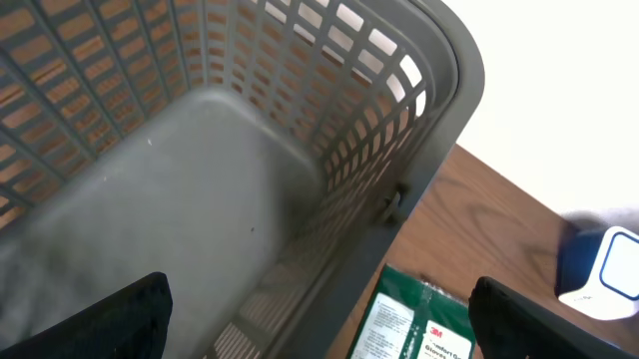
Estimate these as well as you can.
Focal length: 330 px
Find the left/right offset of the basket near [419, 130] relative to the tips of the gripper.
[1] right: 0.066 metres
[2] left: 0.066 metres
[1] right: 0.066 metres

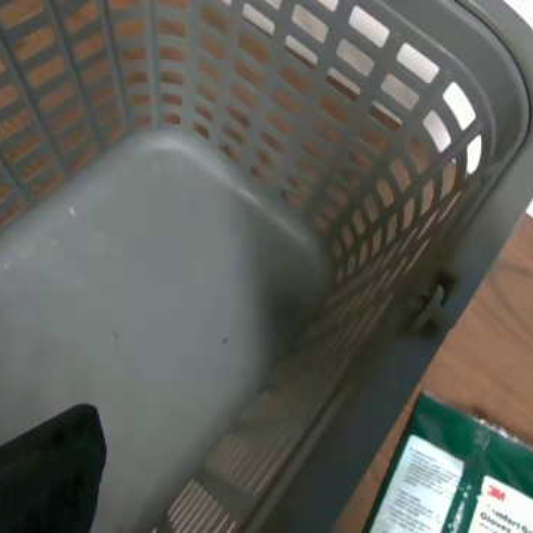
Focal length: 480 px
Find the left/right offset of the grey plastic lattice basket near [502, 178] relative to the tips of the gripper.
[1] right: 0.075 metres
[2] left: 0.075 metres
[1] right: 0.075 metres

